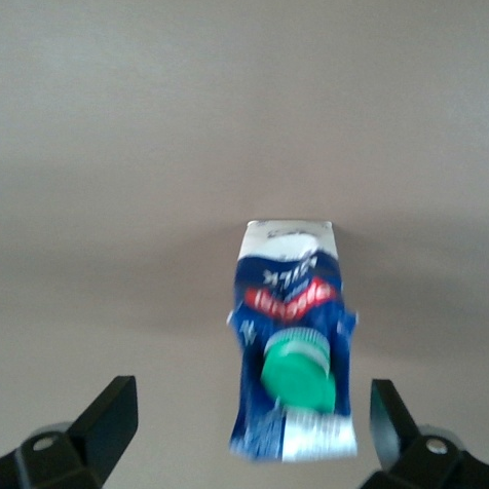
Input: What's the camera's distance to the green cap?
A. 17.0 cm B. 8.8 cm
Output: A
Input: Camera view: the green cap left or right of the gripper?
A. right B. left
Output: A
